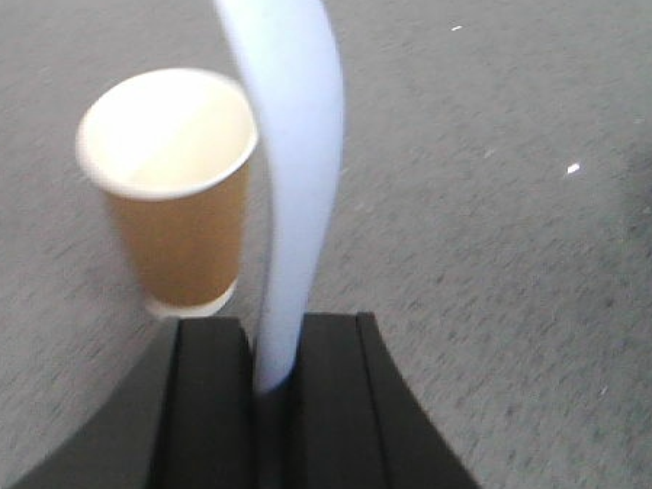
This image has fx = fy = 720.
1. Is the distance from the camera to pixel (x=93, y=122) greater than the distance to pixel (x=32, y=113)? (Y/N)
N
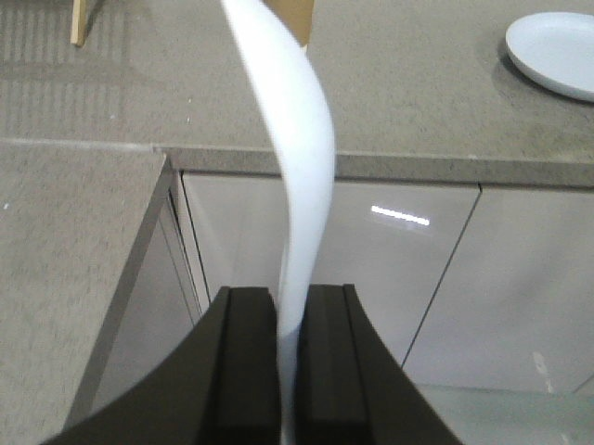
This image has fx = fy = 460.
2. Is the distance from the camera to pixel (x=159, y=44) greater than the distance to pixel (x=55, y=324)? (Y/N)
Y
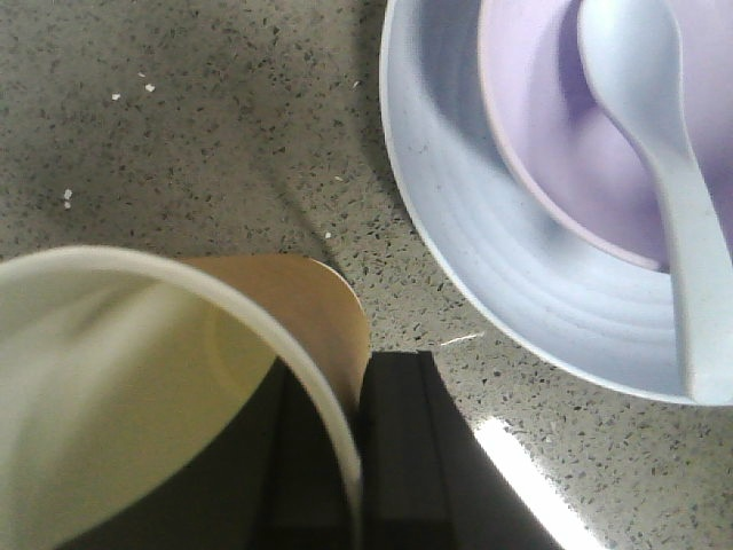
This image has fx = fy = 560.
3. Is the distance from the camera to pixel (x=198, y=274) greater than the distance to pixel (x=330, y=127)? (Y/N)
N
